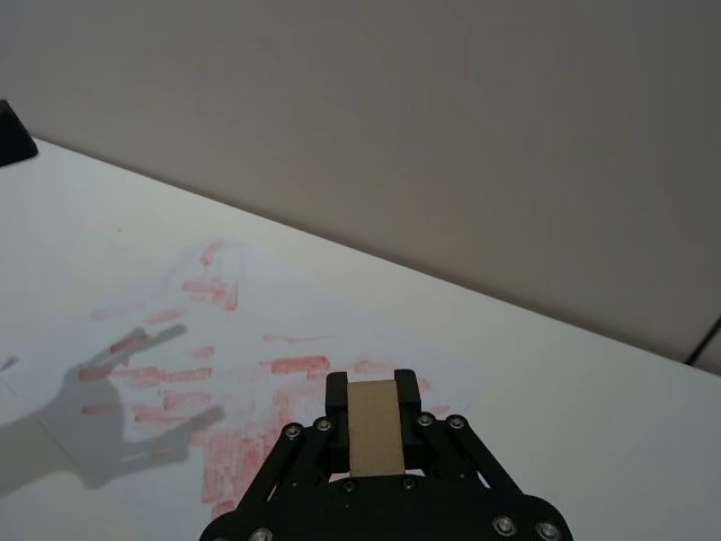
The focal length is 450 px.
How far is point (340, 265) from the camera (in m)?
0.406
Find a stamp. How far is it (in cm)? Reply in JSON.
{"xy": [374, 426], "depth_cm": 14.6}
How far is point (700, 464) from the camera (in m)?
0.269
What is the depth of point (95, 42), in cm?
45.1
